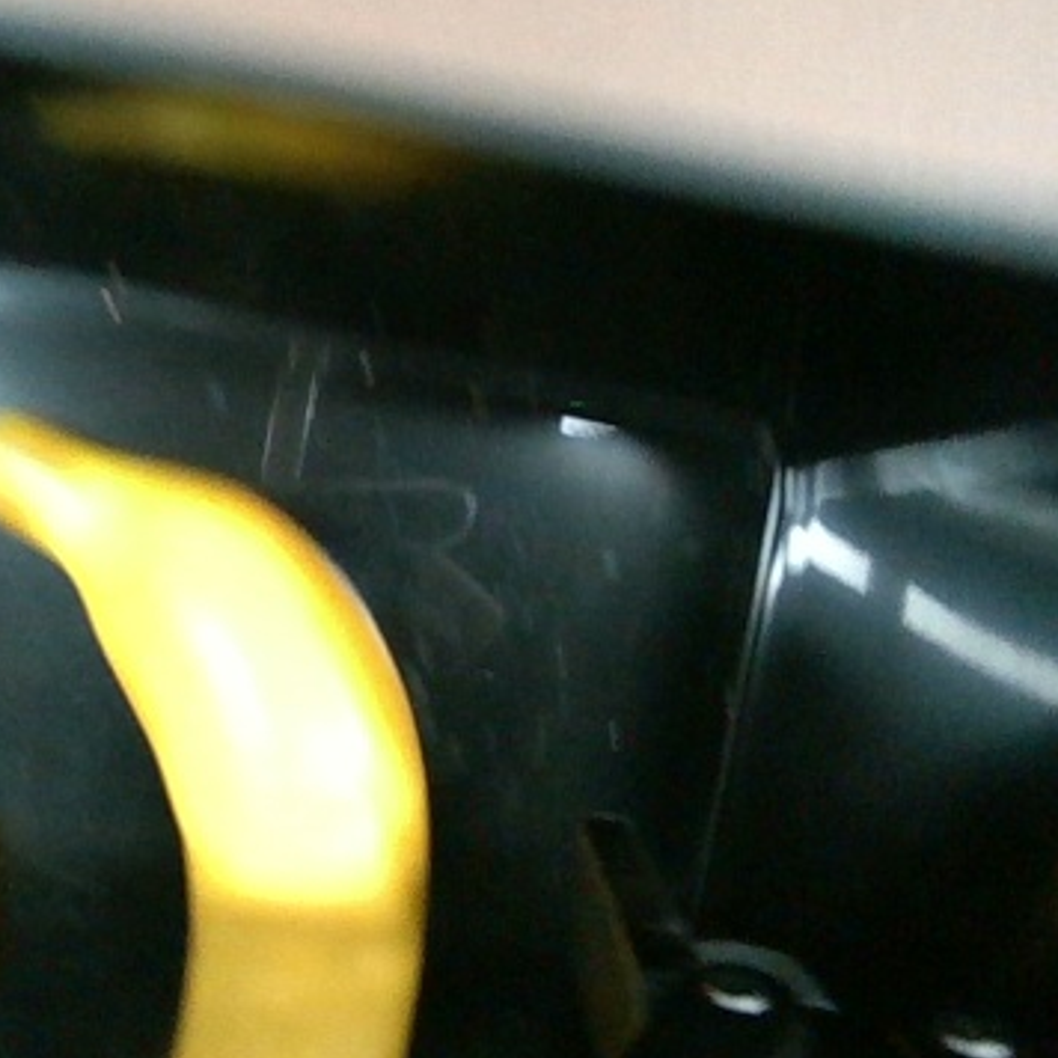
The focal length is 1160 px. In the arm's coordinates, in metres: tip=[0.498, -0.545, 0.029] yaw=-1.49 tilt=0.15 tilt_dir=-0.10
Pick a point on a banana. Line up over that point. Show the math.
Banana: pixel (248, 658)
Where the gripper would land: (288, 914)
Gap right in the image ≈ -0.004 m
Gap up in the image ≈ 0.037 m
Image right, in the arm's axes = (cos(yaw), sin(yaw)) = (cos(-1.49), sin(-1.49)) = (0.081, -0.997)
Image up, in the arm's axes = (-sin(yaw), cos(yaw)) = (0.997, 0.081)
Move = gap right × image right + gap up × image up = -0.004 × (0.081, -0.997) + 0.037 × (0.997, 0.081) = (0.037, 0.007) m
Goal = tip + move = (0.498, -0.545) + (0.037, 0.007) = (0.535, -0.538) m
Distance to move = √(0.037² + 0.007²) = 0.038 m
Lined up to begin with (within 0.02 m)? 0.038 ≥ 0.02, so no
